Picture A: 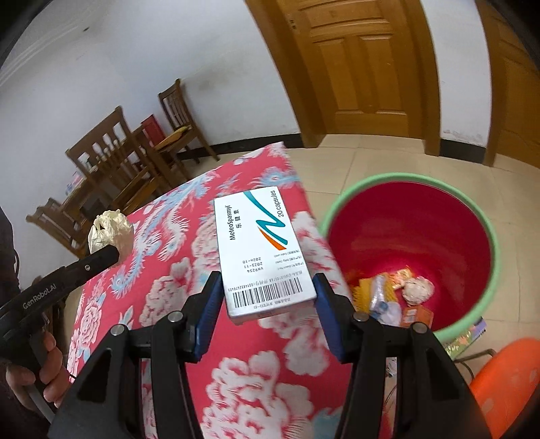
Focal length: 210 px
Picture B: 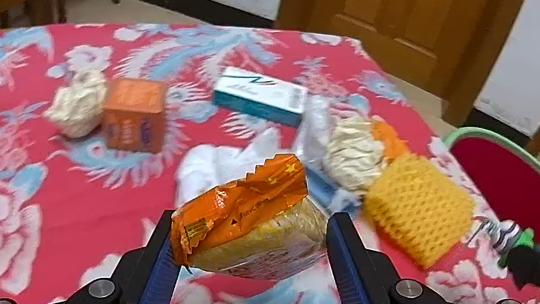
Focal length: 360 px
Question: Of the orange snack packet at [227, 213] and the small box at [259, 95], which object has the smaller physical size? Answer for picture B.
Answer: the orange snack packet

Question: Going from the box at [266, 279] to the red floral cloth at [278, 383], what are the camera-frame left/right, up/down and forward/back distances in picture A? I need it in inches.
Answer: right by 0.4 inches, down by 4.1 inches, forward by 1.0 inches

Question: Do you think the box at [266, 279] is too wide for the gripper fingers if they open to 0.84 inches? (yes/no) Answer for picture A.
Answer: yes

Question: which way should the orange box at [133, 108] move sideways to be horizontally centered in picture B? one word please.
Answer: right

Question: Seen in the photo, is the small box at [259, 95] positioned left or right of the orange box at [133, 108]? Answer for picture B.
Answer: right

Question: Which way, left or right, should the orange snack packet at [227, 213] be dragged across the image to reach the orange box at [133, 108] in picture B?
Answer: left

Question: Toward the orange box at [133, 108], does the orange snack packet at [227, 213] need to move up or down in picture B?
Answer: up

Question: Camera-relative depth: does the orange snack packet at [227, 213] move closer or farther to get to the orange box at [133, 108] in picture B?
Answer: farther

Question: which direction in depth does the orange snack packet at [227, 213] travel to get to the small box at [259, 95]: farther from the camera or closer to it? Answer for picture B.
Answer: farther

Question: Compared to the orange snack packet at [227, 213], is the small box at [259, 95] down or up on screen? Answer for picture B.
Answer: up

